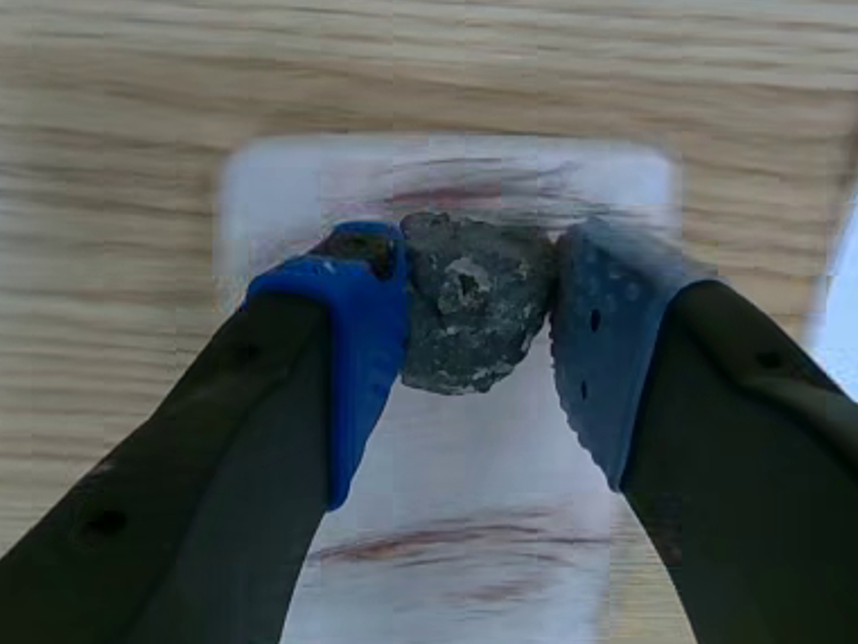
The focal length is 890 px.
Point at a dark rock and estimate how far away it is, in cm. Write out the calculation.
Location: (479, 279)
Edge pixels: (412, 303), (549, 303)
Span in the image = 549 − 412 = 137 px
True span ≈ 2.2 cm
Distance from the camera = focal length × true span ÷ span in the image = 890 × 2.2 ÷ 137 = 14.3 cm
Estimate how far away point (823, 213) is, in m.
0.137
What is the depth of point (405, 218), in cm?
12.9
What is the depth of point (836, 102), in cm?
13.0
